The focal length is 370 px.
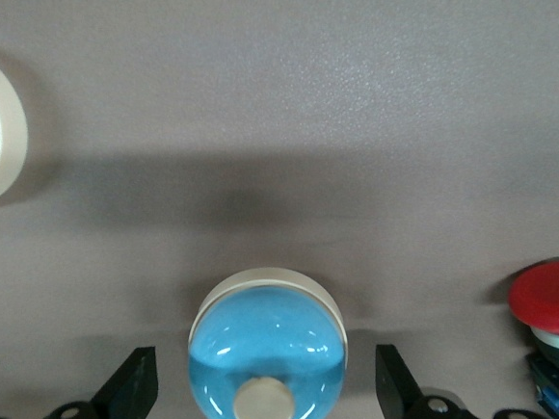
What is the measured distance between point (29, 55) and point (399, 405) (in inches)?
6.85

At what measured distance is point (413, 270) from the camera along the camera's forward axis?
0.15 m

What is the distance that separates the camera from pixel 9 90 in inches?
5.40

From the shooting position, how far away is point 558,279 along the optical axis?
0.13 meters

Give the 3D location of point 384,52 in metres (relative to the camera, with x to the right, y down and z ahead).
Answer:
(0.037, -0.056, 0.133)

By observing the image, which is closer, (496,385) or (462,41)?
(462,41)

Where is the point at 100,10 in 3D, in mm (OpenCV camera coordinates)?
(-63, -70, 133)

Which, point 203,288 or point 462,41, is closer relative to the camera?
point 462,41

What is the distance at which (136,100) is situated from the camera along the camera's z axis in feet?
0.46

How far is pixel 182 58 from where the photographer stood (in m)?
0.14

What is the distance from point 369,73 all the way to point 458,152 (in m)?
0.04

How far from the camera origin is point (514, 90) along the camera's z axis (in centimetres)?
13.4

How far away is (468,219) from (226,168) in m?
0.10

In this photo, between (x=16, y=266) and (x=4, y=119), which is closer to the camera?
(x=4, y=119)

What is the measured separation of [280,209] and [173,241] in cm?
4.5

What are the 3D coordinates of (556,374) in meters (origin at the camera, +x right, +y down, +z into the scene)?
(0.108, 0.064, 0.140)

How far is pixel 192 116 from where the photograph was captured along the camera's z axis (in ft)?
0.46

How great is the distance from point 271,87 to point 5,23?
9.6 centimetres

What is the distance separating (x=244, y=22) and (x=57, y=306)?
13.5 cm

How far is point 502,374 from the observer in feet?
0.51

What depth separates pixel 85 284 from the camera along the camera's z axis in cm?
15.4
